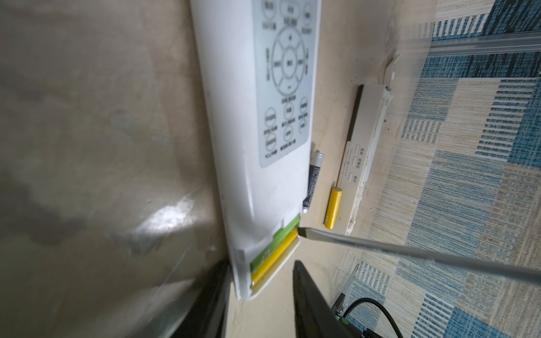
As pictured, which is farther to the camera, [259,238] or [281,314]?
[281,314]

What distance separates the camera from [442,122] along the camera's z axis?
0.593 m

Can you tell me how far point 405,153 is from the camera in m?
0.639

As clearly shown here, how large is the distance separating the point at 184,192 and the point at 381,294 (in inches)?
32.58

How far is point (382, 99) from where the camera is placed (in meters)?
0.169

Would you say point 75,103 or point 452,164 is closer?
point 75,103

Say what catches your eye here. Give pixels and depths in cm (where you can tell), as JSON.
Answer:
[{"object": "yellow-green battery", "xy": [275, 243], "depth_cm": 9.6}, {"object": "white remote control", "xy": [234, 117], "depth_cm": 5.8}, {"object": "dark battery", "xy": [313, 175]}, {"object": "long white panel", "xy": [365, 152], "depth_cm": 18.3}]

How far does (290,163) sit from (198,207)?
0.043 meters

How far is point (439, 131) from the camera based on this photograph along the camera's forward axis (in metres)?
0.594

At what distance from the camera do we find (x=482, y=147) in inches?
21.13

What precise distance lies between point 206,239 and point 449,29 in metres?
0.842

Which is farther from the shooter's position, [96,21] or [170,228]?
[170,228]

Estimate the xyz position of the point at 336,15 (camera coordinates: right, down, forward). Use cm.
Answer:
(4.7, -8.5, 11.6)

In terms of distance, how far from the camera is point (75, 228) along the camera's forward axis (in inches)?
1.88

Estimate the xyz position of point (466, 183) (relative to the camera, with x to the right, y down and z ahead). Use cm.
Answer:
(60.2, 5.6, 54.7)

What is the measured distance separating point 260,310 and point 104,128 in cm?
15.3

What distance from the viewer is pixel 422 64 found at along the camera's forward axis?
56.3 centimetres

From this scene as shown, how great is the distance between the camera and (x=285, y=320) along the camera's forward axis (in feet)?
0.637
